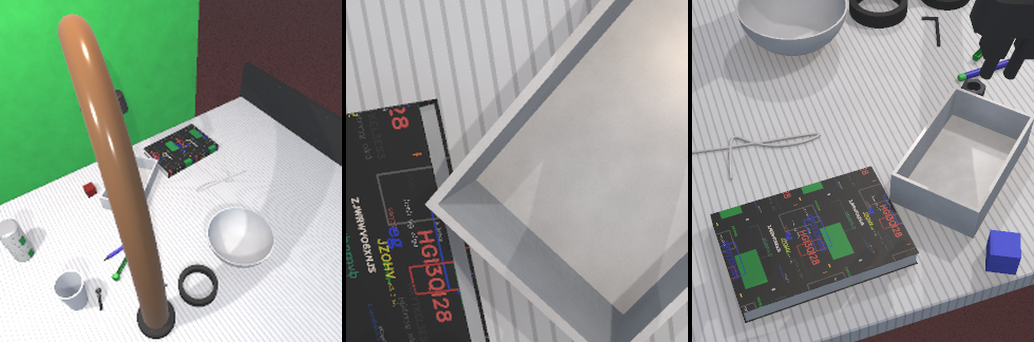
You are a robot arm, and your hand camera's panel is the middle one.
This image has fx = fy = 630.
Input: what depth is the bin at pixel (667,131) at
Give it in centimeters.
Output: About 31.4 centimeters
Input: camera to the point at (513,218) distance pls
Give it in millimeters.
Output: About 345 millimeters
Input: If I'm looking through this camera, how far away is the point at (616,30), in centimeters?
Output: About 31.1 centimeters
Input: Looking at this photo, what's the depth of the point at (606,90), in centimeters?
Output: About 31.9 centimeters
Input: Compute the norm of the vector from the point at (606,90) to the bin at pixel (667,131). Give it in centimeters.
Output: About 3.8 centimeters
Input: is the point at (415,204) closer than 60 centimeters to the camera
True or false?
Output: True
